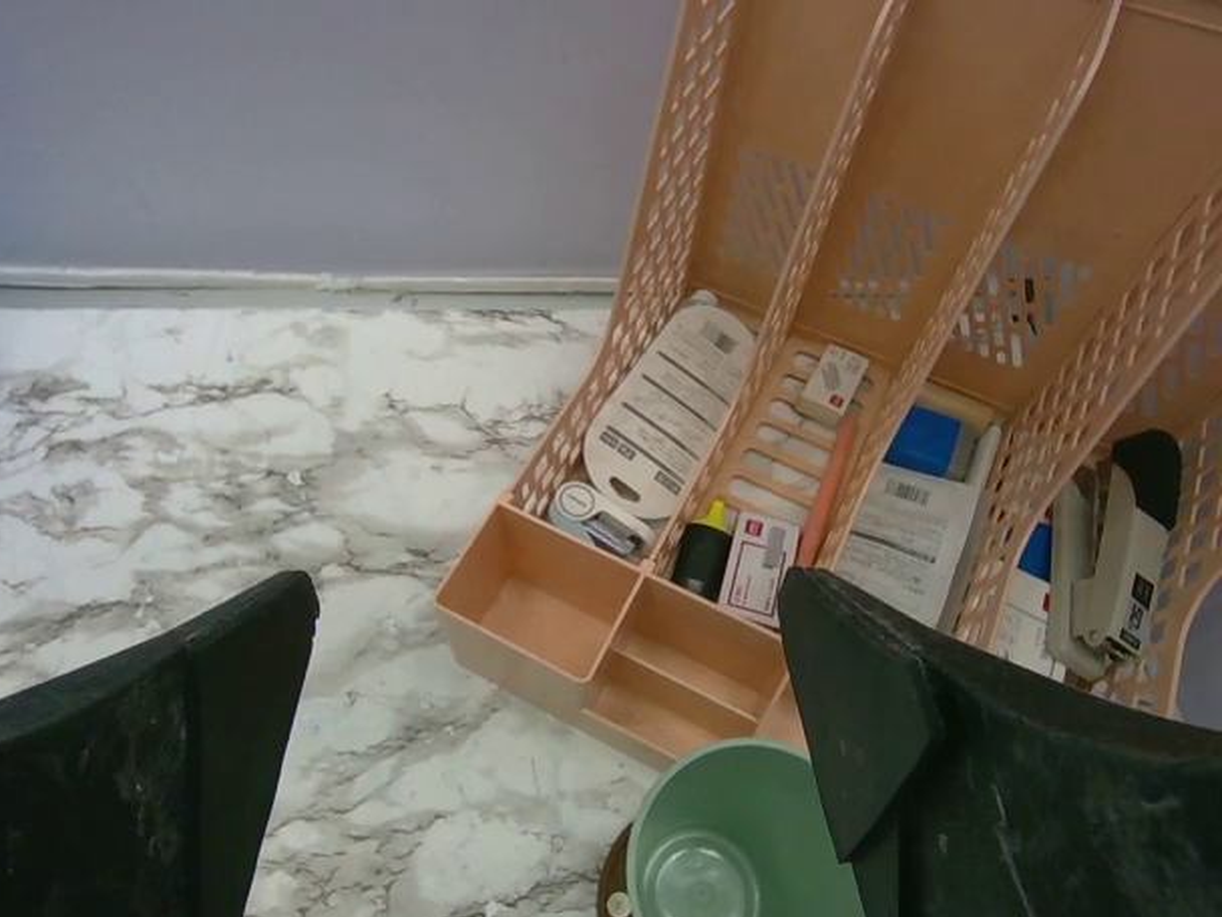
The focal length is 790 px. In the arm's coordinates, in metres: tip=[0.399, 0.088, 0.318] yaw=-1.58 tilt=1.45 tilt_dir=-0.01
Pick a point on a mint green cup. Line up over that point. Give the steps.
Mint green cup: at (736, 879)
Going straight down, the gripper lands at: (557, 842)
Error right in the image: about 0.084 m
Error up in the image: about -0.021 m
Image right, in the arm's axes = (cos(yaw), sin(yaw)) = (cos(-1.58), sin(-1.58)) = (-0.009, -1.000)
Image up, in the arm's axes = (-sin(yaw), cos(yaw)) = (1.000, -0.009)
Move = error right * image right + error up * image up = 0.084 * (-0.009, -1.000) + (-0.021) * (1.000, -0.009) = (-0.022, -0.084) m
Goal = tip + move = (0.399, 0.088) + (-0.022, -0.084) = (0.377, 0.004) m
Length of the move = sqrt((-0.022)^2 + (-0.084)^2) = 0.087 m
Lined up already (within 0.02 m)? 0.087 >= 0.02, so no
